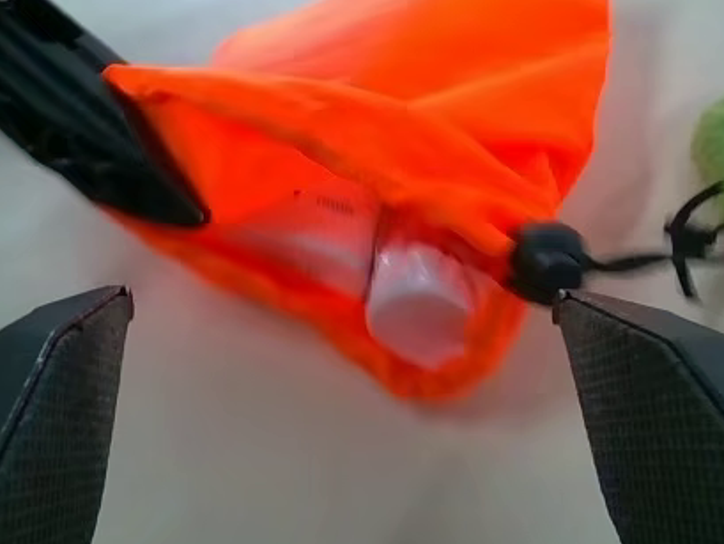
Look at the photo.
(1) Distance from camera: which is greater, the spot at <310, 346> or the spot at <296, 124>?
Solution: The spot at <310, 346>.
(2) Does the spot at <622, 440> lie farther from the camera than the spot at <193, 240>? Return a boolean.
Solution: False
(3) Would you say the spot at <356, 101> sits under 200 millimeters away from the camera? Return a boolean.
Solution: True
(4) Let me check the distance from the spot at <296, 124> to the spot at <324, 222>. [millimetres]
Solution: 31 millimeters.
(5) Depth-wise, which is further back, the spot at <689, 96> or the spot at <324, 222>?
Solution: The spot at <689, 96>.
